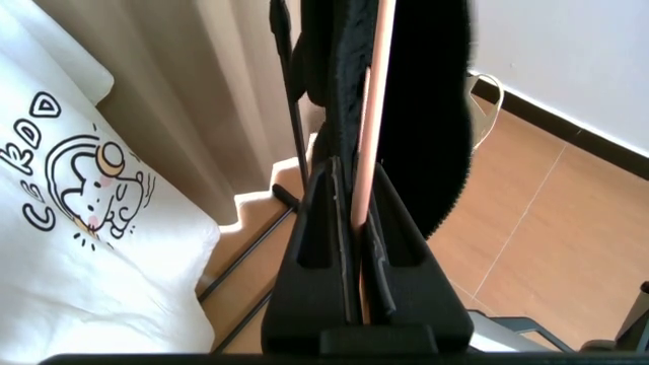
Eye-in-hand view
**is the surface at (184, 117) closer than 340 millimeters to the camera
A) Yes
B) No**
B) No

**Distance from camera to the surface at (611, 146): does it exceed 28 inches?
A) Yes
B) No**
A) Yes

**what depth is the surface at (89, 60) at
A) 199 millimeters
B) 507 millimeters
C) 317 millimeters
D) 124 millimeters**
B) 507 millimeters

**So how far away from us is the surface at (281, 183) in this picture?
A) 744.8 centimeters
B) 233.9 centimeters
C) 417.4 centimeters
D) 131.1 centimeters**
D) 131.1 centimeters

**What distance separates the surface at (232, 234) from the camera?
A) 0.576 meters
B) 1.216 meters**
B) 1.216 meters

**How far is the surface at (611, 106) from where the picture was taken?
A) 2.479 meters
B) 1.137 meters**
B) 1.137 meters

